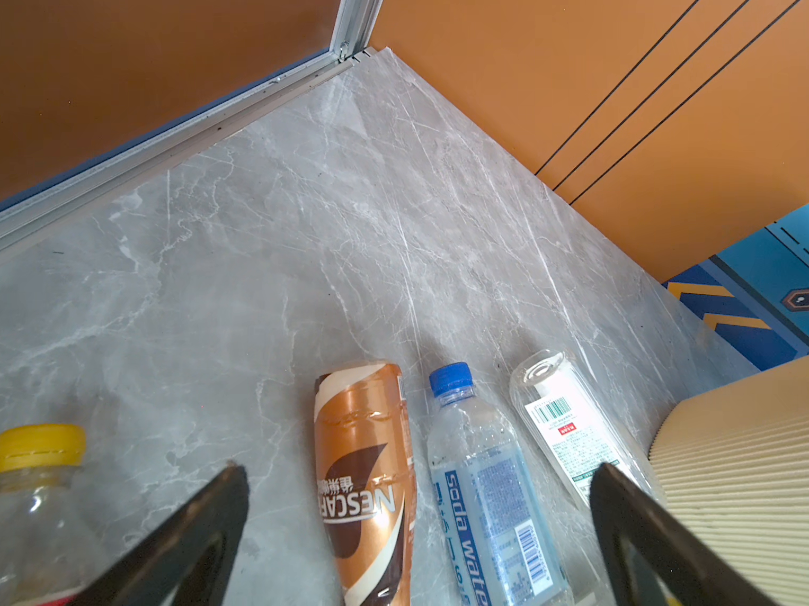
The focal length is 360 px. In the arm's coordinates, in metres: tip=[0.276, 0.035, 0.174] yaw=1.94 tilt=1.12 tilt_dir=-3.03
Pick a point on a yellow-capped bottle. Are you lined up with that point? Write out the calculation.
Yellow-capped bottle: at (29, 449)
Going straight down, the gripper lands at: (290, 518)
Gap right in the picture: about -0.118 m
Gap up in the picture: about 0.021 m
Picture right, in the arm's axes = (cos(yaw), sin(yaw)) = (cos(1.94), sin(1.94)) = (-0.361, 0.933)
Picture up, in the arm's axes = (-sin(yaw), cos(yaw)) = (-0.933, -0.361)
Move = gap right * picture right + gap up * picture up = -0.118 * (-0.361, 0.933) + 0.021 * (-0.933, -0.361) = (0.023, -0.118) m
Goal = tip + move = (0.276, 0.035) + (0.023, -0.118) = (0.299, -0.083) m
Distance to move = sqrt(0.023^2 + (-0.118)^2) = 0.120 m
Lined up (within 0.02 m)? 0.120 >= 0.02, so no
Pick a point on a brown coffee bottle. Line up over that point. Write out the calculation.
Brown coffee bottle: at (365, 466)
Going straight down, the gripper lands at: (290, 518)
Gap right in the picture: about 0.024 m
Gap up in the picture: about 0.021 m
Picture right, in the arm's axes = (cos(yaw), sin(yaw)) = (cos(1.94), sin(1.94)) = (-0.361, 0.933)
Picture up, in the arm's axes = (-sin(yaw), cos(yaw)) = (-0.933, -0.361)
Move = gap right * picture right + gap up * picture up = 0.024 * (-0.361, 0.933) + 0.021 * (-0.933, -0.361) = (-0.028, 0.015) m
Goal = tip + move = (0.276, 0.035) + (-0.028, 0.015) = (0.248, 0.050) m
Distance to move = sqrt((-0.028)^2 + 0.015^2) = 0.032 m
Lined up to begin with (within 0.02 m)? 0.032 >= 0.02, so no
